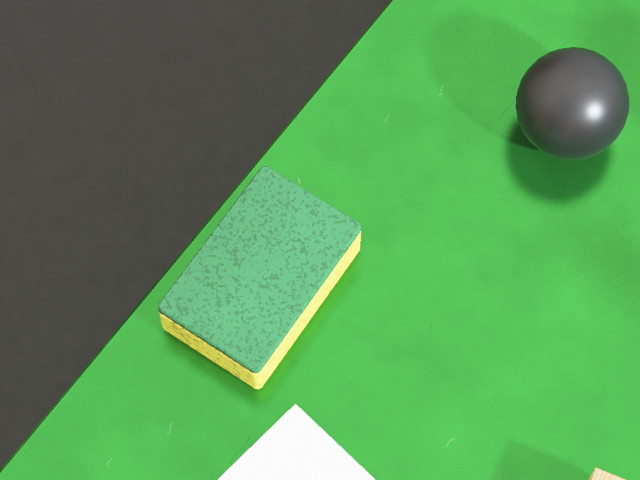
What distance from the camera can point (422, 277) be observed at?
1.049 metres

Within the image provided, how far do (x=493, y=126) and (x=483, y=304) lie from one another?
0.379 ft

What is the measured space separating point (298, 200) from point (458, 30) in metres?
0.167

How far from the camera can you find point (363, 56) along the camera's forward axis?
43.44 inches

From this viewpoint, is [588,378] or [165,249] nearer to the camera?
[588,378]

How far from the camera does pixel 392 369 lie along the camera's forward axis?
1028 mm

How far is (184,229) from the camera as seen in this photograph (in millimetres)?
1826

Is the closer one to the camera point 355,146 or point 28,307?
point 355,146

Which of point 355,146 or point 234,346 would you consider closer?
point 234,346

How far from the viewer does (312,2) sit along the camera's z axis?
1.925 meters

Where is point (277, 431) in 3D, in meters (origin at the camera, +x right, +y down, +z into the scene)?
(-0.024, 0.109, 1.013)

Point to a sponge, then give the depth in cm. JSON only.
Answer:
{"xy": [260, 276], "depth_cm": 101.1}

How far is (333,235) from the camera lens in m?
1.020

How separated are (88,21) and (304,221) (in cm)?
95.1

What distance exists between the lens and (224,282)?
101.0 centimetres

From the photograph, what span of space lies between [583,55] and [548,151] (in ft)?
0.195

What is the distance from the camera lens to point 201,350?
3.355ft

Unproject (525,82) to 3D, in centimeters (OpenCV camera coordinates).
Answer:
(12.0, -9.2, 104.3)
